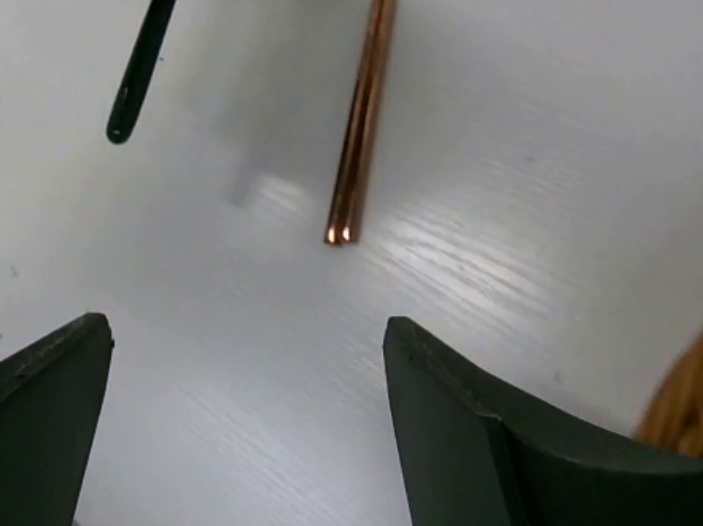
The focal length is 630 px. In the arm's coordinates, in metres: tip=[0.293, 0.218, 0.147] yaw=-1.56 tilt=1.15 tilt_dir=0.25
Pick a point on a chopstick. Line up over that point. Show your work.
Chopstick: at (361, 123)
Going straight down, the gripper lands at: (406, 356)
Offset right in the image ≈ -0.014 m
Offset up in the image ≈ 0.104 m
Image right, in the arm's axes = (cos(yaw), sin(yaw)) = (cos(-1.56), sin(-1.56)) = (0.011, -1.000)
Image up, in the arm's axes = (-sin(yaw), cos(yaw)) = (1.000, 0.011)
Move = offset right · image right + offset up · image up = -0.014 · (0.011, -1.000) + 0.104 · (1.000, 0.011) = (0.104, 0.015) m
Target = tip + move = (0.293, 0.218) + (0.104, 0.015) = (0.397, 0.233) m
Distance to move = √(0.104² + 0.015²) = 0.105 m
Lined up before the move (within 0.02 m)? 0.105 ≥ 0.02, so no
